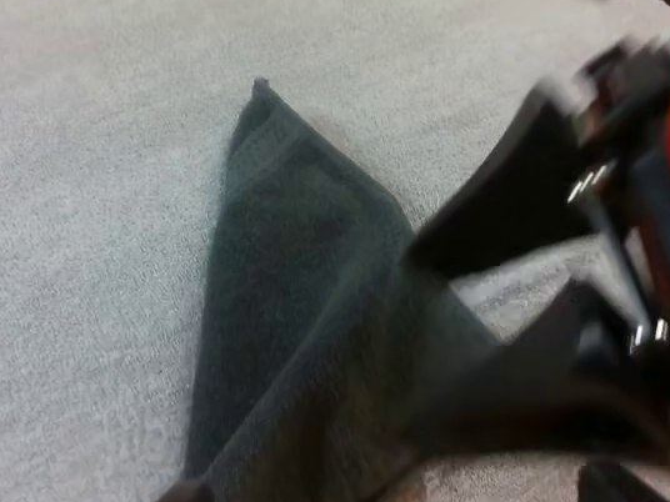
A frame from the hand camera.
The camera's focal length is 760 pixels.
nearest to cam (the spot at pixel (9, 113)|the towel near (304, 320)): the towel near (304, 320)
lens-to-spot at pixel (185, 59) distance: 482 mm
the spot at pixel (574, 100) camera range: 513 mm
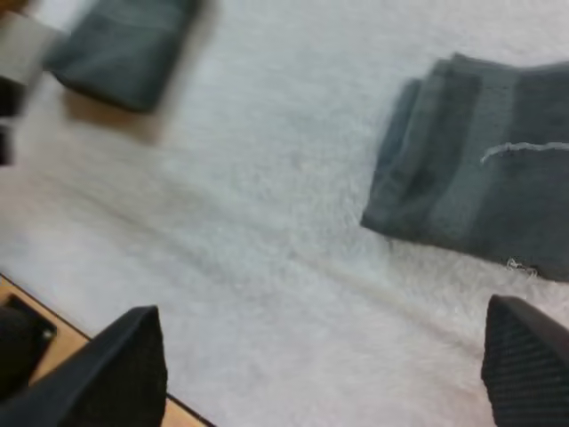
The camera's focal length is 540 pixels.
nearest to cam (the spot at pixel (456, 312)|the spot at pixel (229, 314)): the spot at pixel (456, 312)
lens-to-folded towel near (480, 191) distance: 409 mm
the spot at pixel (533, 22) camera range: 464 mm
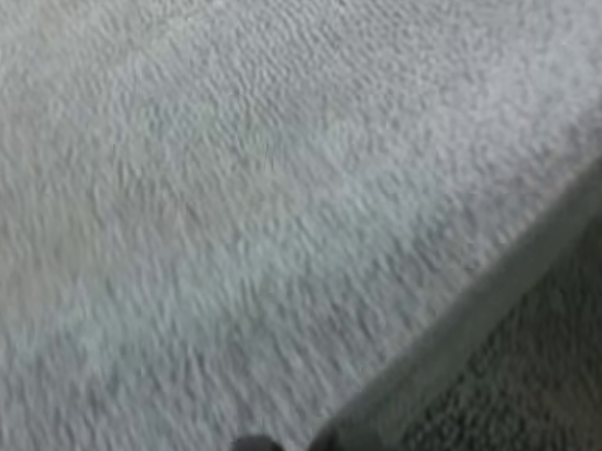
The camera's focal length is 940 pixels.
lens-to-spot at pixel (38, 383) distance: 165 mm
the spot at pixel (86, 217) camera range: 175 mm
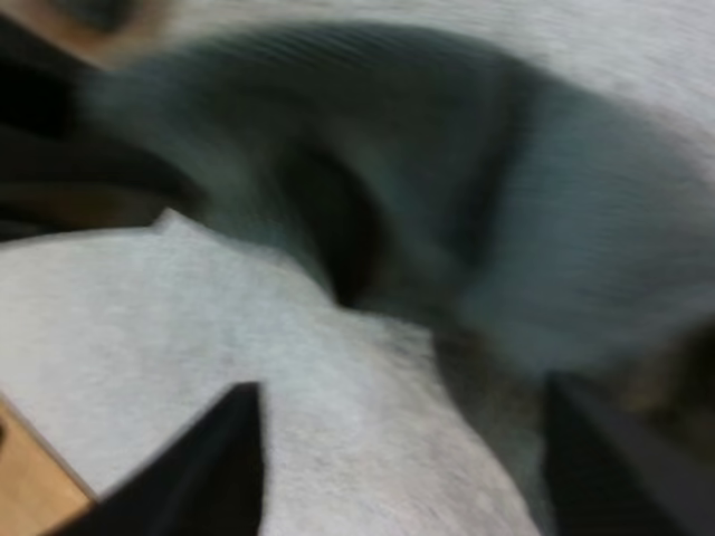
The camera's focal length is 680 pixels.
lens-to-spot at pixel (143, 305) distance: 347 mm
the spot at pixel (91, 297) camera range: 358 mm
